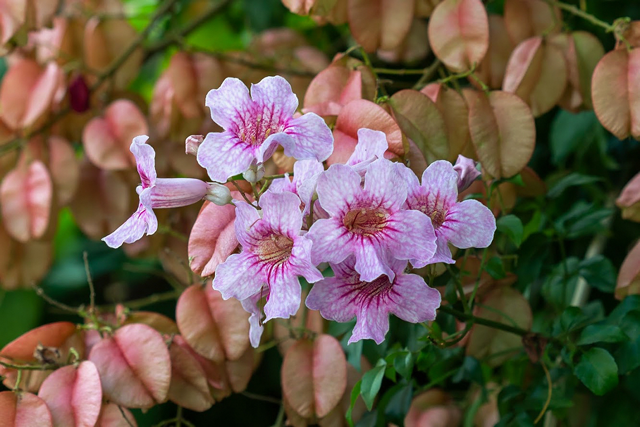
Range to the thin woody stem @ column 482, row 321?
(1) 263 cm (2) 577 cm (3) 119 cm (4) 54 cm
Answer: 4
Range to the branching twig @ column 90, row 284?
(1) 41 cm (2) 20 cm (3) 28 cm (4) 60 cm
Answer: 4
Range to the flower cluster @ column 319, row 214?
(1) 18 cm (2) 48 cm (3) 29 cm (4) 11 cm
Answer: 2
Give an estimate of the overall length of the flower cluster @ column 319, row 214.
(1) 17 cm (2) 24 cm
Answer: 1
